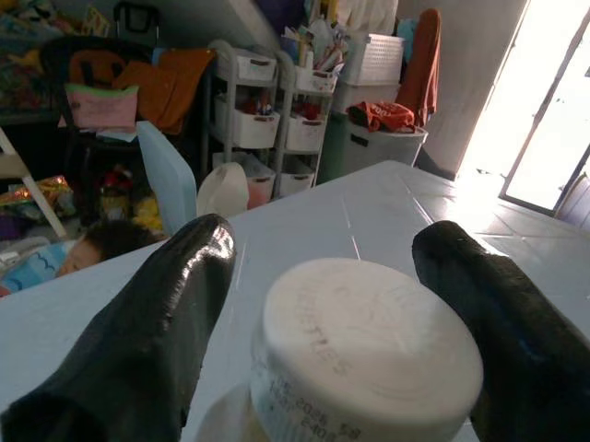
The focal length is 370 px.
Input: Estimate the distance from the camera to pixel (64, 250). (Unit: cm) Format: JSON
Output: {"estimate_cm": 96}
Input: How far away does pixel (202, 266) sit from the point where this was shot in cm? Format: JSON
Output: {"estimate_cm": 8}
Input: From where the camera is, is pixel (382, 169) the more distant one compared to pixel (28, 255)? Format: JSON
Output: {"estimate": false}
